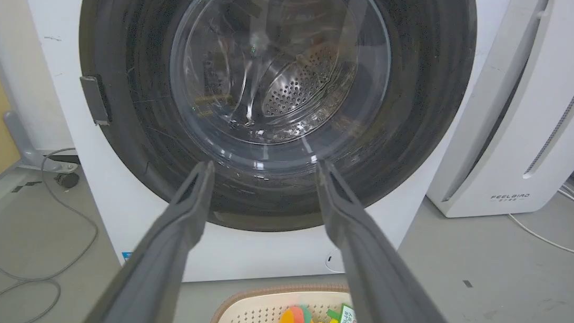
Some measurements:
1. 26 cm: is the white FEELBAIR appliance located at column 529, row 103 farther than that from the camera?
Yep.
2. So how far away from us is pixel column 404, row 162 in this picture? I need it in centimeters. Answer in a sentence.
Measured from the camera, pixel column 404, row 162 is 40.6 cm away.
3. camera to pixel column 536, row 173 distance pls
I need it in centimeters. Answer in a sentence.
The z-distance from the camera to pixel column 536, row 173 is 77.1 cm.
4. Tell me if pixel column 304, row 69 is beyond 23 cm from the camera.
Yep.
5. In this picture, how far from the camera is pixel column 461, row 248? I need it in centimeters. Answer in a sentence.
Pixel column 461, row 248 is at a depth of 76.7 cm.
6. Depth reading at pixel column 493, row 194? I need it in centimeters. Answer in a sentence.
The distance between the lens and pixel column 493, row 194 is 80.3 cm.
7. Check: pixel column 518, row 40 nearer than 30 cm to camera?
Nope.
